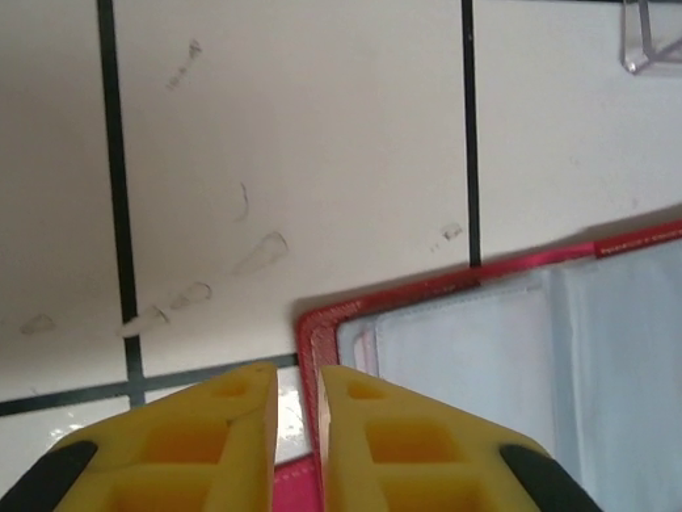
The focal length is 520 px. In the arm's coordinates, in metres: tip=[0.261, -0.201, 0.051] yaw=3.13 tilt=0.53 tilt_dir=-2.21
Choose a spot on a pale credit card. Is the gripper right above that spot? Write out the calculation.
Pale credit card: pixel (362, 351)
Spot straight below the gripper: (242, 325)
Gap right in the picture ~ 0.034 m
Gap up in the picture ~ -0.010 m
Picture right, in the arm's axes = (cos(yaw), sin(yaw)) = (cos(3.13), sin(3.13)) = (-1.000, 0.012)
Picture up, in the arm's axes = (-sin(yaw), cos(yaw)) = (-0.012, -1.000)
Move = gap right * picture right + gap up * picture up = 0.034 * (-1.000, 0.012) + (-0.010) * (-0.012, -1.000) = (-0.034, 0.010) m
New position = tip + move = (0.261, -0.201) + (-0.034, 0.010) = (0.227, -0.191) m
Distance to move = sqrt((-0.034)**2 + 0.010**2) = 0.035 m
Lined up (within 0.02 m)? 0.035 >= 0.02, so no
